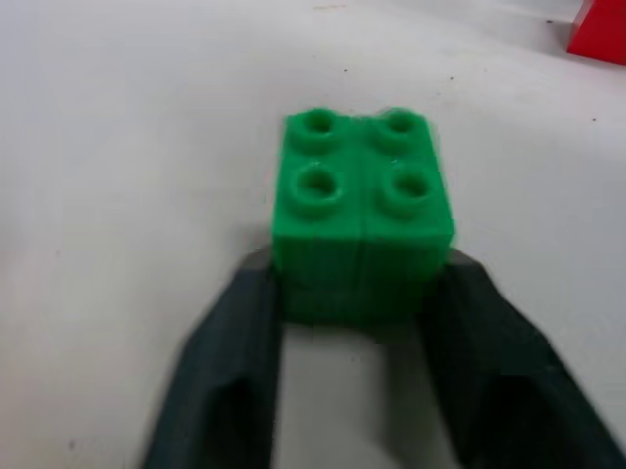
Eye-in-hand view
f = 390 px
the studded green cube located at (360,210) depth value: 75 mm
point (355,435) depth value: 81 mm
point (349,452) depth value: 79 mm
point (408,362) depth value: 87 mm
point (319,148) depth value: 83 mm
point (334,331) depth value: 91 mm
